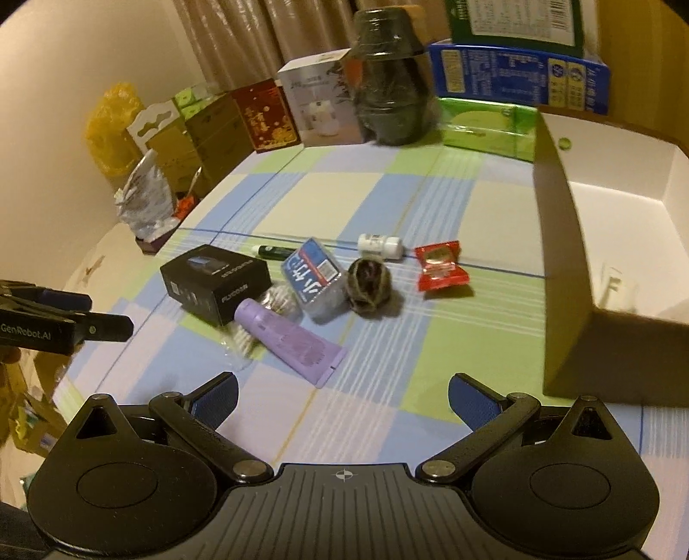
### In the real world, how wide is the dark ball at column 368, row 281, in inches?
My estimate is 1.6 inches.

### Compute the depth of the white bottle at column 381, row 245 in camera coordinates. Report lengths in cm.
About 35.7 centimeters.

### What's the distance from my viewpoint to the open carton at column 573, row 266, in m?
The open carton at column 573, row 266 sits about 0.181 meters away.

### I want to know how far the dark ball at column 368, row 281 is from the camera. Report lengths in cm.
Estimated at 30.5 centimeters.

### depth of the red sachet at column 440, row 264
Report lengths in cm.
The depth is 30.9 centimeters.

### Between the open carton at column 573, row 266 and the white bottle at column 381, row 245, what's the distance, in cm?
I get 21.4 centimeters.

